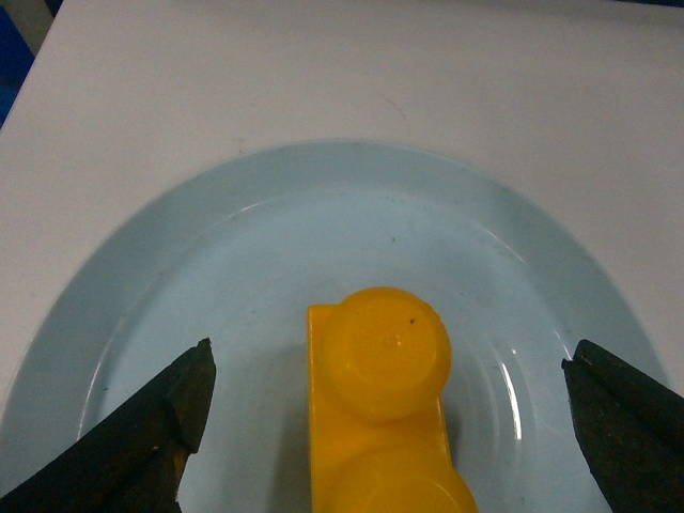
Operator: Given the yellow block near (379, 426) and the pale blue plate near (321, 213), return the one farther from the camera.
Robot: That would be the pale blue plate.
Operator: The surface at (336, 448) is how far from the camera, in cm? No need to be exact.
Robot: I'd estimate 9 centimetres.
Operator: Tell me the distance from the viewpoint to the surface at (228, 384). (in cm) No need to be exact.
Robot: Roughly 13 centimetres.
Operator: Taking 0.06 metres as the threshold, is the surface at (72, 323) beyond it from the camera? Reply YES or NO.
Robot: YES
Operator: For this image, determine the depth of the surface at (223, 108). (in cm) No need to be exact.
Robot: It's 18 centimetres away.
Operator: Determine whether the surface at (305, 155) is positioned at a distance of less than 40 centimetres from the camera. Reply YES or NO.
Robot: YES
